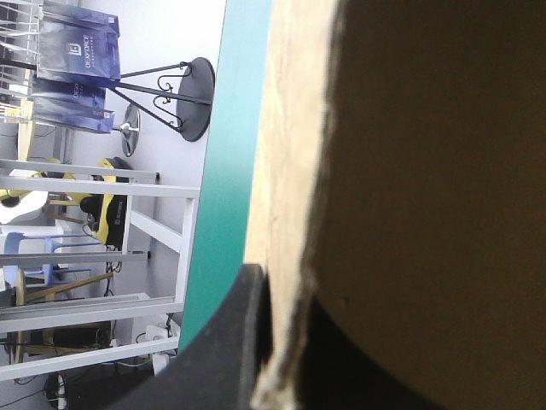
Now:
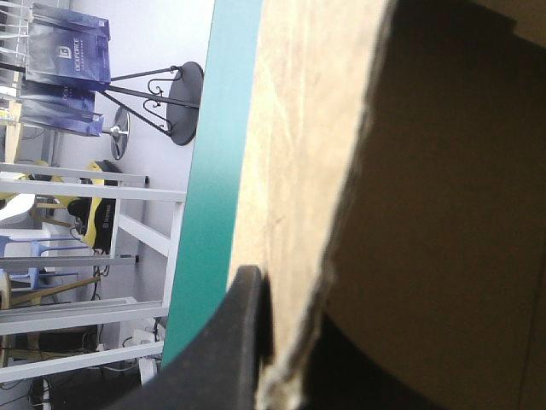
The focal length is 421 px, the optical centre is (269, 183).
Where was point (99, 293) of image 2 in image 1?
[112, 289]
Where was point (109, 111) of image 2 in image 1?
[120, 108]
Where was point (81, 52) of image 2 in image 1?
[91, 49]
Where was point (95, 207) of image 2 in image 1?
[107, 204]
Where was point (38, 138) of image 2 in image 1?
[50, 136]
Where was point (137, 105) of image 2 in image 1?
[148, 102]
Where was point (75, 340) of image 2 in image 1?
[89, 336]
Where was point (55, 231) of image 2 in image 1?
[67, 228]
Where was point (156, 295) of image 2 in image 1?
[169, 291]
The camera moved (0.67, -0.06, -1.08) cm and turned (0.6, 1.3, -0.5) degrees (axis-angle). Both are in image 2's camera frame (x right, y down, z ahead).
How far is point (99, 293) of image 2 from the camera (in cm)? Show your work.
Match in image 1: (112, 289)
Lens distortion: small
Corrected for the turn = (112, 289) rotated by (-0.6, -1.3, 0.5) degrees = (100, 293)
Shift in x = 100 − 99 = 1 px, too small to triangulate
Depth by eye ≈ 373.6 cm
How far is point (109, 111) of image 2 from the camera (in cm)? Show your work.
Match in image 1: (120, 108)
Lens distortion: small
Corrected for the turn = (120, 108) rotated by (-0.6, -1.3, 0.5) degrees = (110, 111)
Shift in x = 110 − 109 = 1 px, too small to triangulate
Depth by eye ≈ 402.2 cm
